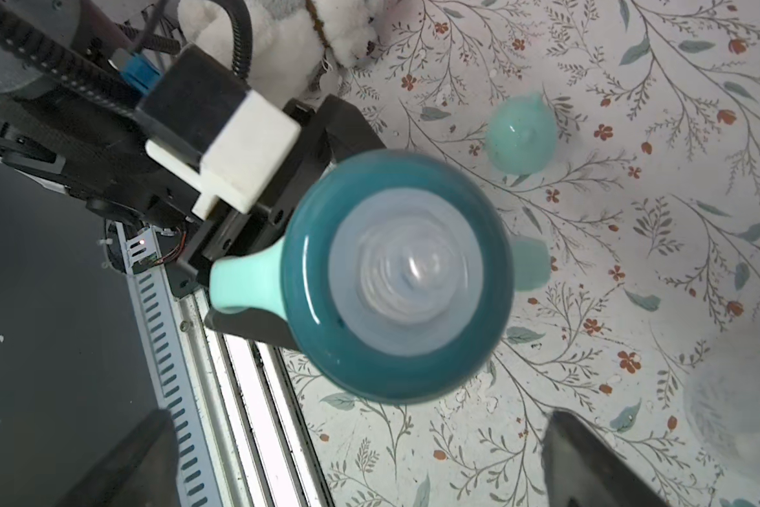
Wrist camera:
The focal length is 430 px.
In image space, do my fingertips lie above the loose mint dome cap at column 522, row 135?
No.
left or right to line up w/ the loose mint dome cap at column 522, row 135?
To grasp the loose mint dome cap at column 522, row 135, the jaws have to slide right.
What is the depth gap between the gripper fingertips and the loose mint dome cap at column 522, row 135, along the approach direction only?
Only counting the approach direction, the loose mint dome cap at column 522, row 135 is forward of the fingertip plane by 31.5 centimetres.
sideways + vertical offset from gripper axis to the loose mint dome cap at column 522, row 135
To line the gripper up with the loose mint dome cap at column 522, row 135 in its own frame, it should move 14.4 centimetres to the right and 4.6 centimetres down.
